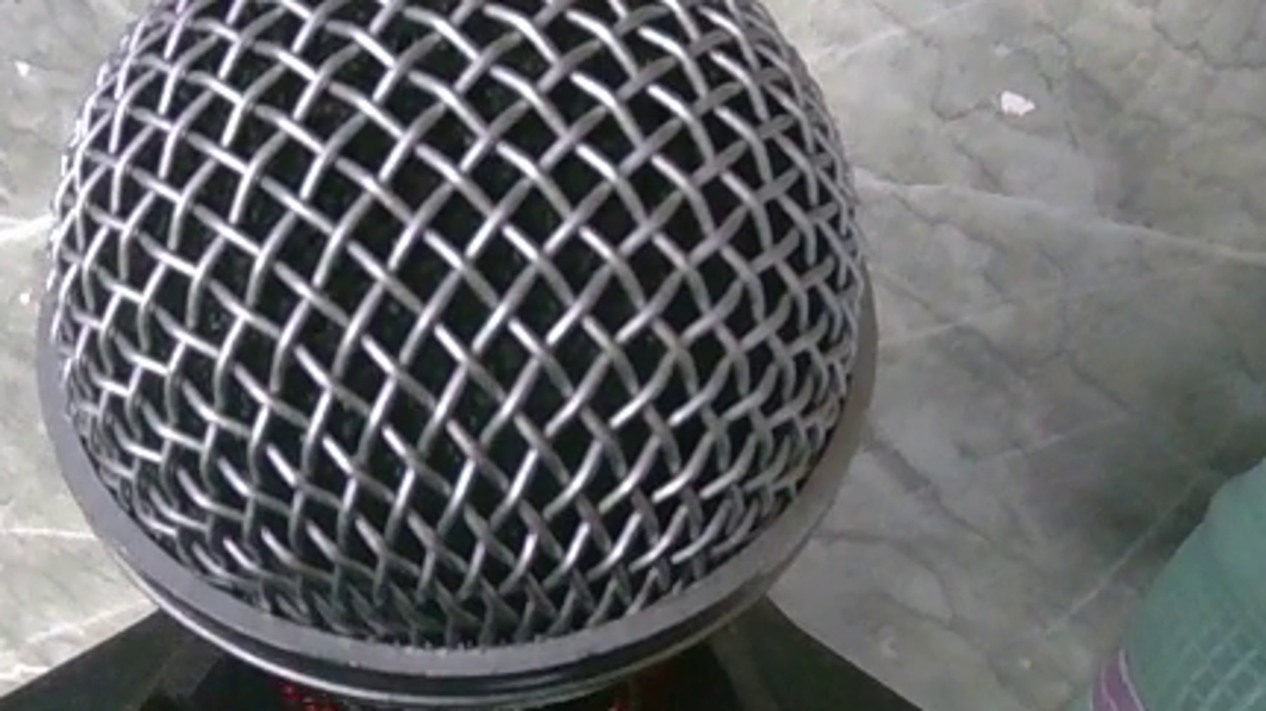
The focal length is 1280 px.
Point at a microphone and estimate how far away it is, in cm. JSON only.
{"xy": [456, 327], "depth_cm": 7.5}
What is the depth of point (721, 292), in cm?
7.8
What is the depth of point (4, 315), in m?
0.240
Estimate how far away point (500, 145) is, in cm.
7.4
